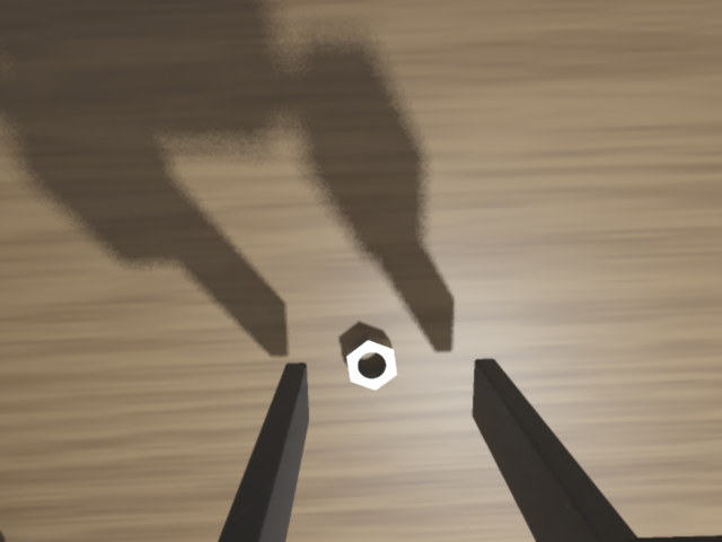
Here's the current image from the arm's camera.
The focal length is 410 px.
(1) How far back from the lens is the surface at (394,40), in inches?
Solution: 5.1 in
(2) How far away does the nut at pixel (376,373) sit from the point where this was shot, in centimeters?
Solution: 14.8 cm
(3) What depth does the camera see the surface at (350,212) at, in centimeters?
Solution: 14.0 cm
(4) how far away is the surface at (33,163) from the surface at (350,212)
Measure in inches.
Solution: 4.1 in
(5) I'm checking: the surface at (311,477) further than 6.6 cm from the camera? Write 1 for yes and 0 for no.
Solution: 1
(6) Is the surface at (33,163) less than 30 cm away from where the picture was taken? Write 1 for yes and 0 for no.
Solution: 1
